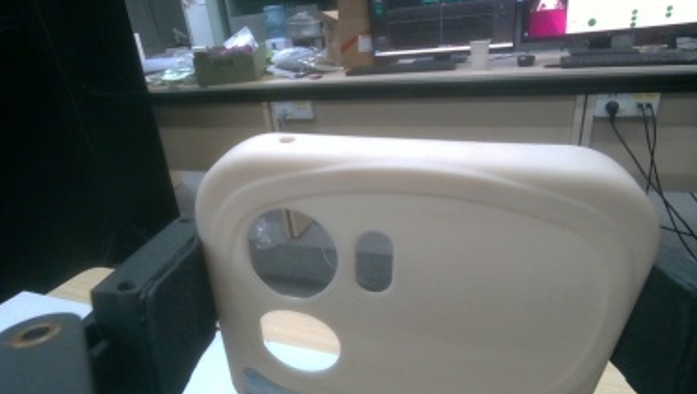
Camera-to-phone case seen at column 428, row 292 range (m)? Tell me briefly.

About 0.073 m from the camera.

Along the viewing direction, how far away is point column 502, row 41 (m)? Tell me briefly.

Approximately 1.684 m.

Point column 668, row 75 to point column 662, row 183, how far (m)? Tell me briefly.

Around 0.425 m.

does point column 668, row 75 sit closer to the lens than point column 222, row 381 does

No

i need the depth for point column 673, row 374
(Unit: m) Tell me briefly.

Looks like 0.067 m.

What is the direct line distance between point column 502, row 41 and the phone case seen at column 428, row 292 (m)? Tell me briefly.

approx 1.856 m

